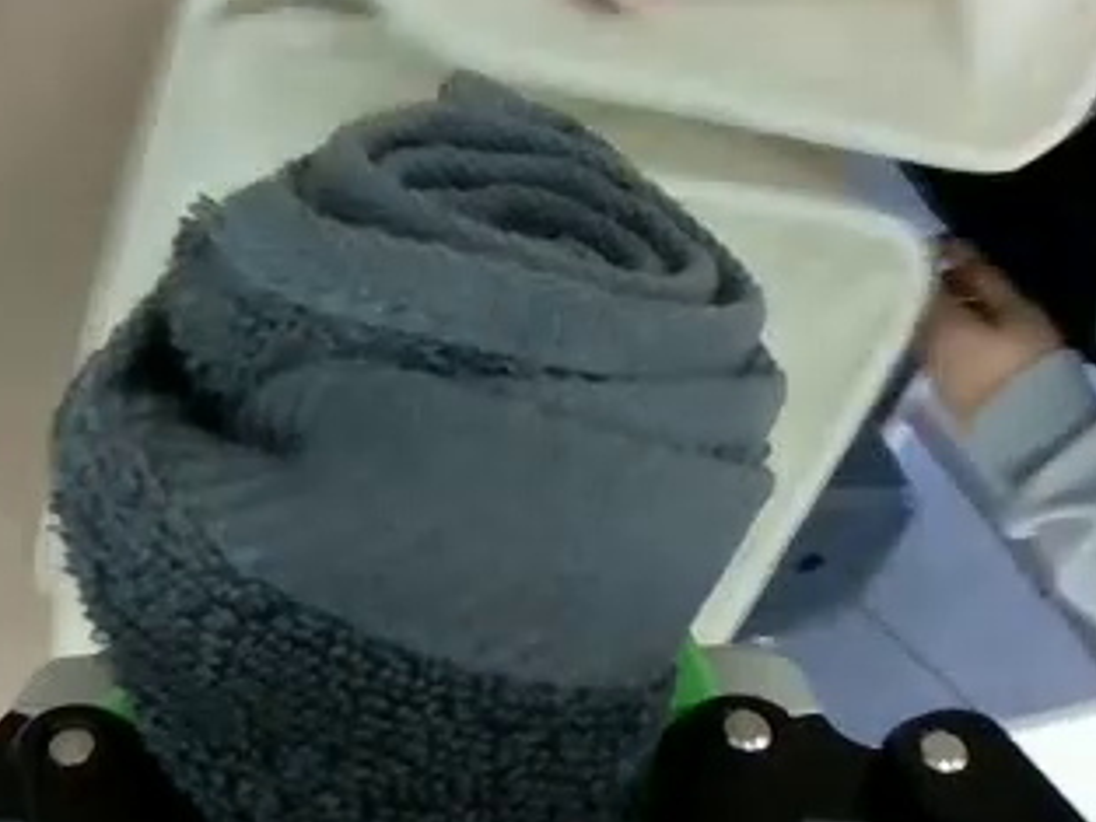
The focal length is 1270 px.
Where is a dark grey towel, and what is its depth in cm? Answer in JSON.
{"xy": [407, 473], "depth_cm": 10.1}
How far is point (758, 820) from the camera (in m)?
0.095
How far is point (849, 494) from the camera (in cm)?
149.6
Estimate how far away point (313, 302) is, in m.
0.104
